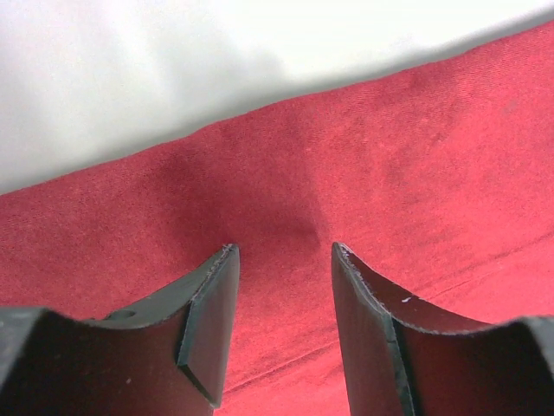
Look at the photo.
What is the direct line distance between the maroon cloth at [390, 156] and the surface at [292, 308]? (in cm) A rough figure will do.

9 cm

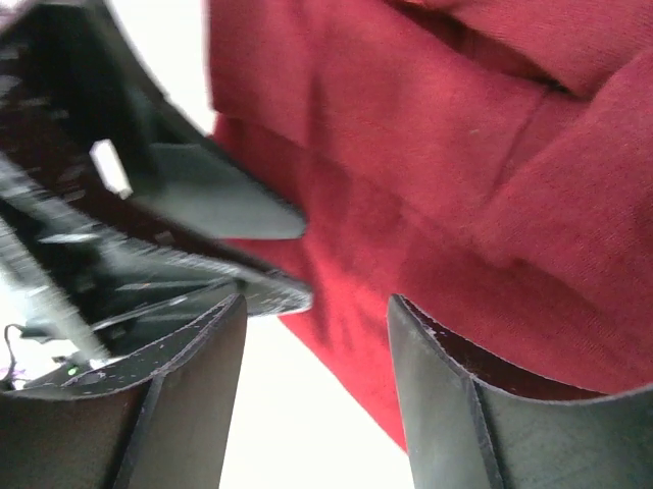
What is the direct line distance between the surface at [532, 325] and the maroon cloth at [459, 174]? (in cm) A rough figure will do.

6 cm

